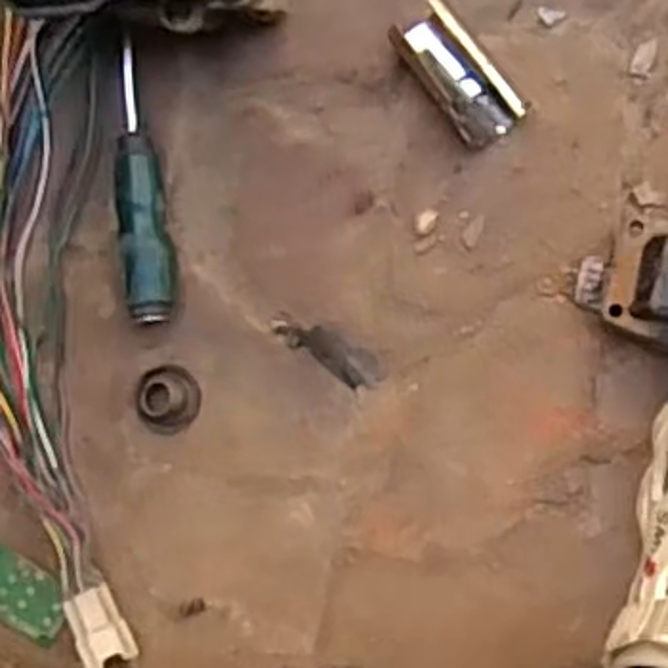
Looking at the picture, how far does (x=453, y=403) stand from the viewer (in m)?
0.58

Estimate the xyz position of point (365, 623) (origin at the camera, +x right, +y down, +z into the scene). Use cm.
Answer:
(1.7, 15.1, 59.4)

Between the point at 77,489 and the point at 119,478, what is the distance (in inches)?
0.93

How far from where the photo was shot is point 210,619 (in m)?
0.62

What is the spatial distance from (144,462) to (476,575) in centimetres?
19.1

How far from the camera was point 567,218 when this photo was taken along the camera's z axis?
0.57 m

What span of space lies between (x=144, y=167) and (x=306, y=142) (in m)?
0.09

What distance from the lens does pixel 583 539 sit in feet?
1.87

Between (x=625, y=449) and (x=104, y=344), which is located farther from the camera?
(x=104, y=344)

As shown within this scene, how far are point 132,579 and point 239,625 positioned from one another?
65mm

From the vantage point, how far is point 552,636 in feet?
1.88

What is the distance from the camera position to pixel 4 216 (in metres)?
0.64

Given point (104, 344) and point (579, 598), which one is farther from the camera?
point (104, 344)

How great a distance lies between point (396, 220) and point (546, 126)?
91 millimetres

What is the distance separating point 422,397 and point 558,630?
0.14 metres

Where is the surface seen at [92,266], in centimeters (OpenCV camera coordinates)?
(-13.1, -3.7, 62.6)

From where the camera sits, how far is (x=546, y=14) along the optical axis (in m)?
0.57

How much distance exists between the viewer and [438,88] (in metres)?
0.57

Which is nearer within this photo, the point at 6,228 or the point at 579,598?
the point at 579,598

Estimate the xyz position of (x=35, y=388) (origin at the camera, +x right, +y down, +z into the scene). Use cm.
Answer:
(-16.4, 3.0, 63.4)

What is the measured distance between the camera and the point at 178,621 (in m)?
0.63
